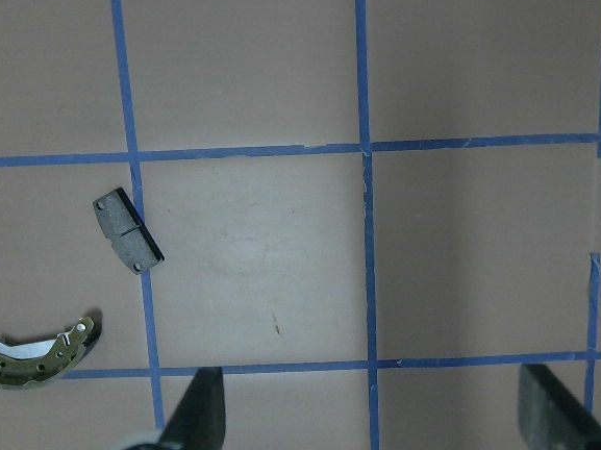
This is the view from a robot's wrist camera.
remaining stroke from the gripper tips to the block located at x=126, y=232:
34.0 centimeters.
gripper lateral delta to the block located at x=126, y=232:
Left by 22.7 centimeters.
